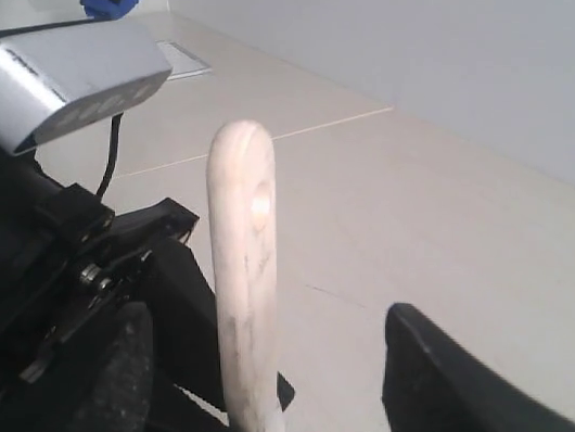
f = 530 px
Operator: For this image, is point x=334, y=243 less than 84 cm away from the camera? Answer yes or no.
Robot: yes
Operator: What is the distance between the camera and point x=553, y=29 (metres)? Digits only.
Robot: 0.61
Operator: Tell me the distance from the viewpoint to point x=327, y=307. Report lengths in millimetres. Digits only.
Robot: 494
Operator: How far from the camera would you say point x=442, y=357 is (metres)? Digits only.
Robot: 0.10
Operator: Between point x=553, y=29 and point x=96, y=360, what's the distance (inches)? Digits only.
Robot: 26
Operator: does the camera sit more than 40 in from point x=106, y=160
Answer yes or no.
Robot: no
